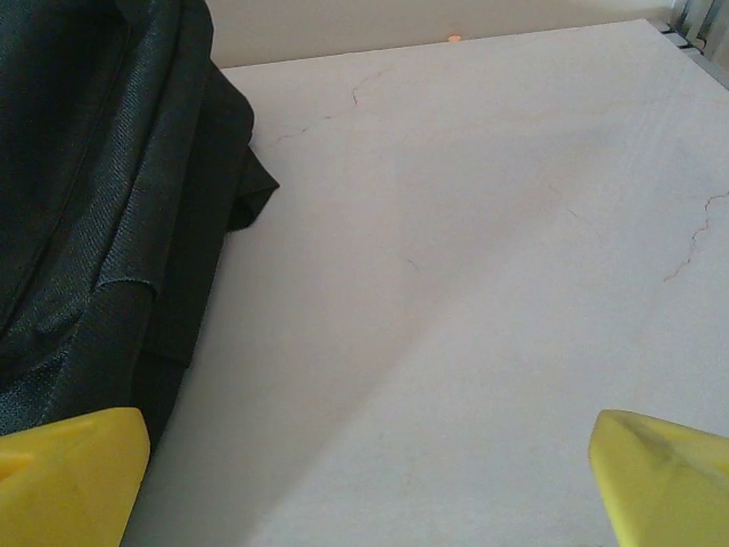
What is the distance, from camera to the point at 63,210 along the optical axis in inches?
6.58

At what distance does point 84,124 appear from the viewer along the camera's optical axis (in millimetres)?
185

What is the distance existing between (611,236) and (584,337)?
0.209 ft

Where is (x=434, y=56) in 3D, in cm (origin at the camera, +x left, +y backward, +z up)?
(-5.8, -36.0, 17.6)

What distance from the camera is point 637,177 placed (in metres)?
0.243

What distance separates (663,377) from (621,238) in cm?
7.4

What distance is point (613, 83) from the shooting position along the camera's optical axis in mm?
309

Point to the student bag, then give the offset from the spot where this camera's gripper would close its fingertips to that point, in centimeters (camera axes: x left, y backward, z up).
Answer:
(103, 182), offset (9.5, -6.7, 6.7)

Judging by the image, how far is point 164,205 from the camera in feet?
0.507

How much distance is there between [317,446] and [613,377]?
4.53 inches

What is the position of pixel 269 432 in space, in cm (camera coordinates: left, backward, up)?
(3.5, -16.9, -6.0)

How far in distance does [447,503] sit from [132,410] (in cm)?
10.6

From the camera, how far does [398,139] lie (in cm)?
28.6

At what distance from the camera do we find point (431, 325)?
19.3cm

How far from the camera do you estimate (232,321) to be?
204mm

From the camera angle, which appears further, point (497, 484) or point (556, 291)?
point (556, 291)

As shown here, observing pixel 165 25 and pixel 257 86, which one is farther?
pixel 257 86

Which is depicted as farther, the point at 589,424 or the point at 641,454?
the point at 589,424
